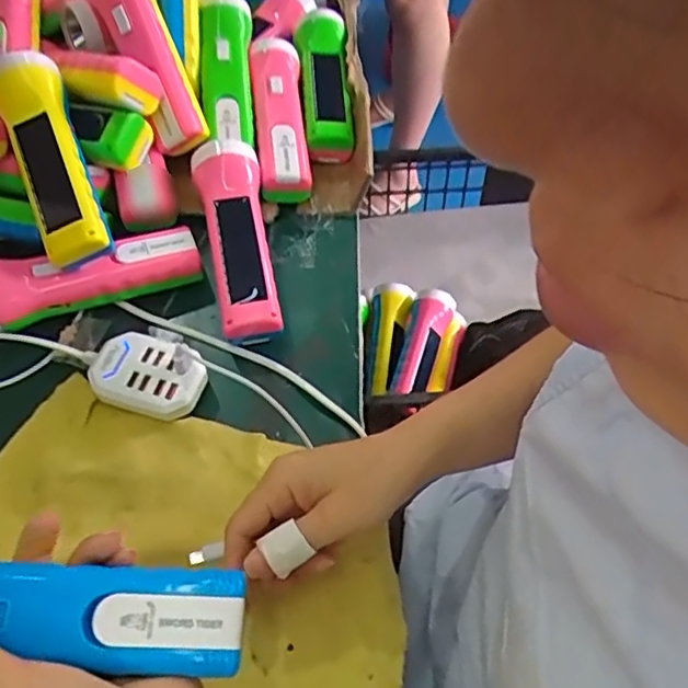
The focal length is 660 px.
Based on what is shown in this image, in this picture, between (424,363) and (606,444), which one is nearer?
(606,444)

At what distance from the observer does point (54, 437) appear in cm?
43.5

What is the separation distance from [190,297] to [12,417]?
150 mm

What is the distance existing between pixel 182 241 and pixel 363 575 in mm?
274

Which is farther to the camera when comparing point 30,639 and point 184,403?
point 184,403

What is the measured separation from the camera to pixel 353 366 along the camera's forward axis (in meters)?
0.481

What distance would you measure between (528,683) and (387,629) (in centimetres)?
11.5

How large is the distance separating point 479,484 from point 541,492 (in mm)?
193

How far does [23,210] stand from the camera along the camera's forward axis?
0.508 meters

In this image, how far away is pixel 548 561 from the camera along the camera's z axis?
28.8cm

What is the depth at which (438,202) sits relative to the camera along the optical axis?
998 mm

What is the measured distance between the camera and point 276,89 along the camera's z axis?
57.6cm

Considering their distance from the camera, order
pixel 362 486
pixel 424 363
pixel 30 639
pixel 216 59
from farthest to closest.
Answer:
pixel 424 363
pixel 216 59
pixel 362 486
pixel 30 639

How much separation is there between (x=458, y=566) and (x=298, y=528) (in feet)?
0.550

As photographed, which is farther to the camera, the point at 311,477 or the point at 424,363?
the point at 424,363

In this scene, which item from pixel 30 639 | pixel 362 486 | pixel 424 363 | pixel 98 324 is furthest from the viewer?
pixel 424 363

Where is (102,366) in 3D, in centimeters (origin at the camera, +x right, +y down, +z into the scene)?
(-16.3, 1.5, 44.9)

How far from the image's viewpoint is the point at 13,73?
0.482 m

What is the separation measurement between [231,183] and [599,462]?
1.191 feet

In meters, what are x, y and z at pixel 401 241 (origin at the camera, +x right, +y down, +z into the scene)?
(0.087, -0.155, 1.007)

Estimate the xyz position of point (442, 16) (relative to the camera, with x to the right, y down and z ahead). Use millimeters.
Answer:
(189, -630, 1280)

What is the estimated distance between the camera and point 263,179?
1.749 feet

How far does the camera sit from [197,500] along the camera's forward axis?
1.388 feet
